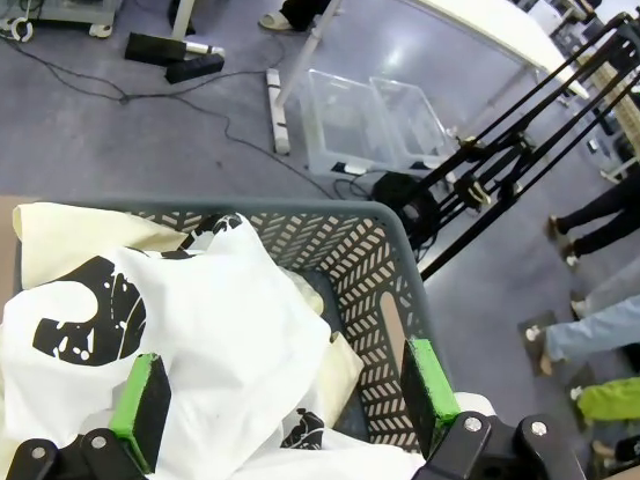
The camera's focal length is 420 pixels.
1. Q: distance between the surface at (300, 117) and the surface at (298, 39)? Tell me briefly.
The estimated distance from the surface at (298, 39) to the surface at (300, 117) is 66.0 cm.
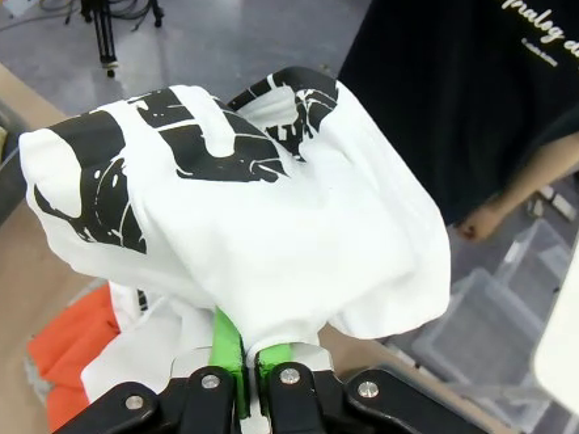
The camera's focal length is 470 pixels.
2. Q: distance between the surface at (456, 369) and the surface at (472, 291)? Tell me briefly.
The estimated distance from the surface at (472, 291) to the surface at (456, 369) is 28.9 cm.
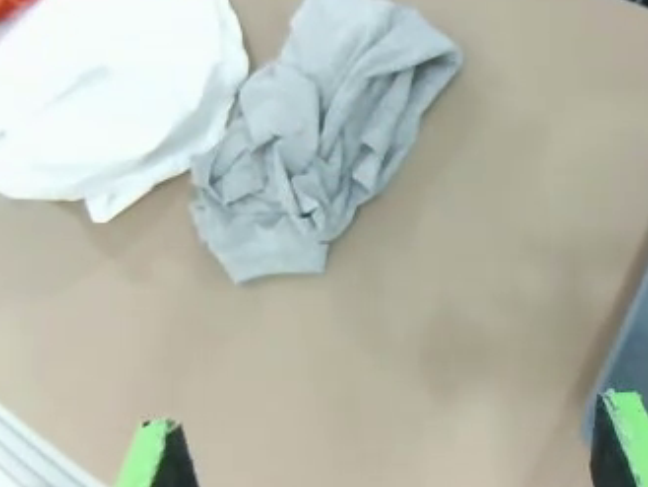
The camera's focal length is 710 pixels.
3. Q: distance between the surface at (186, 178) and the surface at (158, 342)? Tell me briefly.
The estimated distance from the surface at (158, 342) to the surface at (186, 178) is 15.1 cm.
